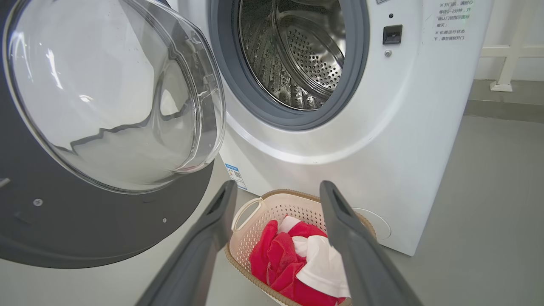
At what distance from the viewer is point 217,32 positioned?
1.419 feet

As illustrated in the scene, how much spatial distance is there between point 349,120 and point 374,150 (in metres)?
0.067

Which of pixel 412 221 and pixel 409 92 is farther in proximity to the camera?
pixel 412 221

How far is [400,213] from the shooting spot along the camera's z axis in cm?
39.3

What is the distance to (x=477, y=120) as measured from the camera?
2.636ft

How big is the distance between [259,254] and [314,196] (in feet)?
0.615

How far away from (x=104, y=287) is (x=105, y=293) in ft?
0.085

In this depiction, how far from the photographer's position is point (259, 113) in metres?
0.500

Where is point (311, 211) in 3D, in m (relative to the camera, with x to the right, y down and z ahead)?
(0.103, 0.145, 0.520)

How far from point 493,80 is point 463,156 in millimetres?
488

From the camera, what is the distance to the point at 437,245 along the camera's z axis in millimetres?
472

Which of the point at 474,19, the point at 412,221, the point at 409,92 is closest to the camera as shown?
the point at 474,19

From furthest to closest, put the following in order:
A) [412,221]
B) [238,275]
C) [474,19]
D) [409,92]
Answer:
[238,275] → [412,221] → [409,92] → [474,19]

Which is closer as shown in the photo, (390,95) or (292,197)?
(390,95)

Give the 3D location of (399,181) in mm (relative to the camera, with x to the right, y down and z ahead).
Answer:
(224, 48, 357)

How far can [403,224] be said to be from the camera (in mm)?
403

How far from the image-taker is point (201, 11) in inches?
16.66

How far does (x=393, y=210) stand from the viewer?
1.311ft

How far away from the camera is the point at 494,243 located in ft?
1.447

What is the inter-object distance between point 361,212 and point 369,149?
0.545 ft

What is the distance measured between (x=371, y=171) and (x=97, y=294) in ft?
2.668

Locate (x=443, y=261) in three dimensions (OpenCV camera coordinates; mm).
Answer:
(379, 235, 441)
